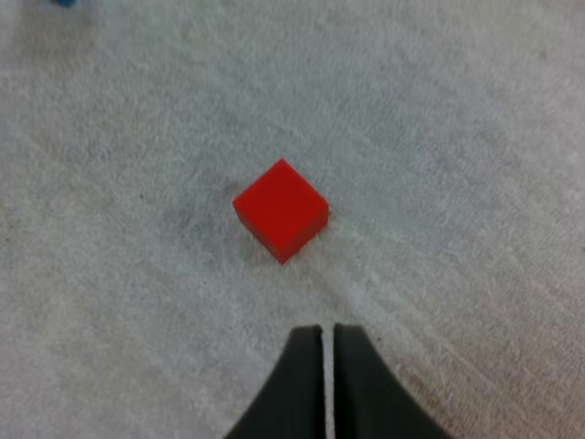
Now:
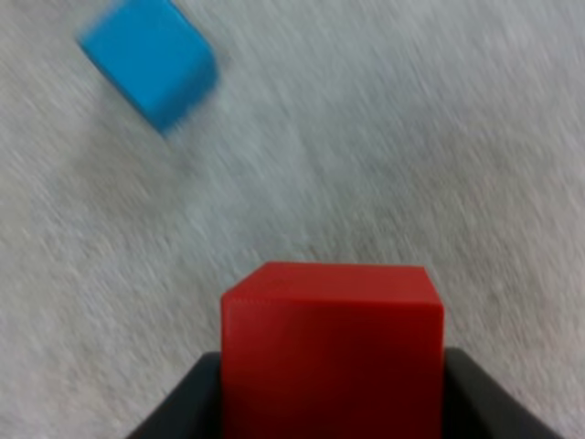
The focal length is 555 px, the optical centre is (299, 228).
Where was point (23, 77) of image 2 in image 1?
out of view
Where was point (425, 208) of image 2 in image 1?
out of view
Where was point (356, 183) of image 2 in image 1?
out of view
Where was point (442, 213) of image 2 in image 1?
out of view
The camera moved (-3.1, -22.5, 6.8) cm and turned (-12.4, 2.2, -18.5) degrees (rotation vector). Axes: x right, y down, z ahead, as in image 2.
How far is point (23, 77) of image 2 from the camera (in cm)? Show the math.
Match in image 1: out of view, so can't triangulate
Estimated depth: about 24.1 cm
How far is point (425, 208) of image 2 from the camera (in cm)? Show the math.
Match in image 1: out of view, so can't triangulate
Estimated depth: about 24.9 cm
